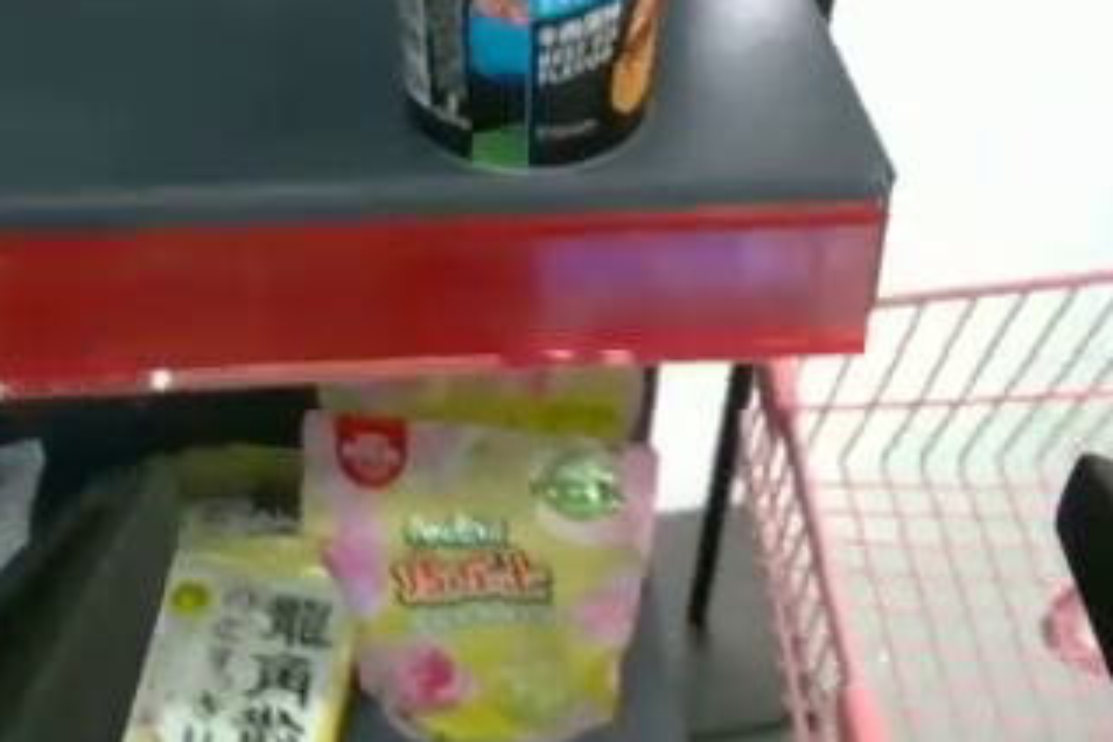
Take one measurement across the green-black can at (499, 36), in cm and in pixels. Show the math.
Actual size ≈ 5.9 cm
Edge pixels: (407, 36), (656, 36)
Apparent size = 656 - 407 = 249 px
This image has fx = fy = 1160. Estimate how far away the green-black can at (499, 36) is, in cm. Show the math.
Depth = focal length · actual size / apparent size = 1160 · 5.9 / 249 = 27.5 cm
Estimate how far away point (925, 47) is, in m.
2.19
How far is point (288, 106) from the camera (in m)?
0.31
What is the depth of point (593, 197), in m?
0.28
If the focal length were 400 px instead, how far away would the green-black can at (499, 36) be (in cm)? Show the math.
Depth = focal length · actual size / apparent size = 400 · 5.9 / 249 = 9.5 cm
